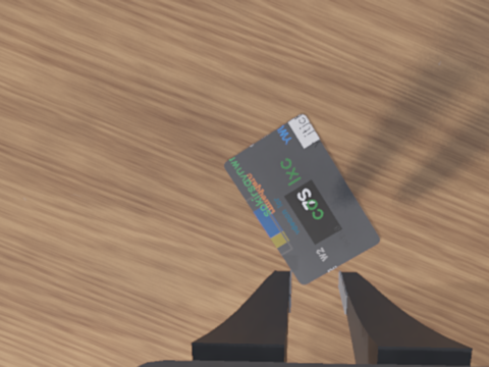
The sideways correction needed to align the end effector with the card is 7 millimetres to the left.
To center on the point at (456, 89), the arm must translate right.
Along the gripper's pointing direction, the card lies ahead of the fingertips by 28 millimetres.
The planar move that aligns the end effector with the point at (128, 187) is 107 millimetres to the left and 41 millimetres up.
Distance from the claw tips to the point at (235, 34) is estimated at 135 millimetres.
